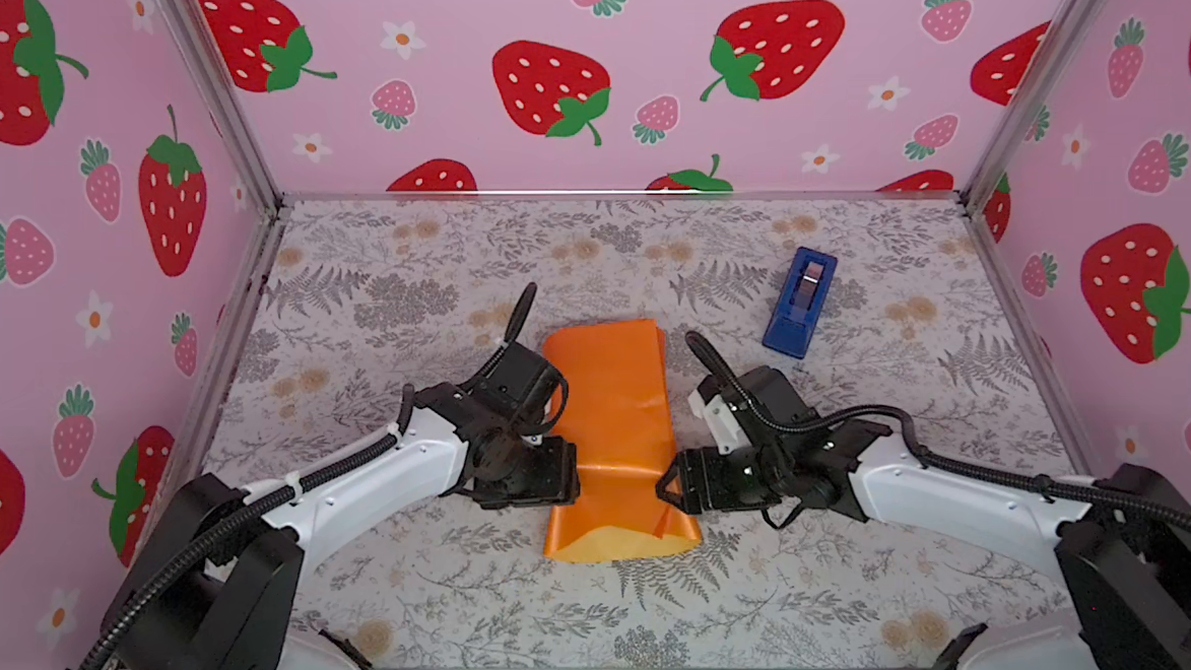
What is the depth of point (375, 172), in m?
1.232
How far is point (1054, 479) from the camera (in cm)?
49.5
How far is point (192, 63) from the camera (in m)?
1.031
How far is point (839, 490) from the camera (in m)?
0.640
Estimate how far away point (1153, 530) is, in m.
0.489
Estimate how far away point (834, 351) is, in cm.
105.3
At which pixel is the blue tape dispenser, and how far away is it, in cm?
(791, 327), 99.7 cm
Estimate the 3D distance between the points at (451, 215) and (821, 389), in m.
0.633
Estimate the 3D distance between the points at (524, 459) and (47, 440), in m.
0.499
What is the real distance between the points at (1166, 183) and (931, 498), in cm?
58.2
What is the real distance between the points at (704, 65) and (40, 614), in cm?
104.0
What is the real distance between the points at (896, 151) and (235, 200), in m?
1.075
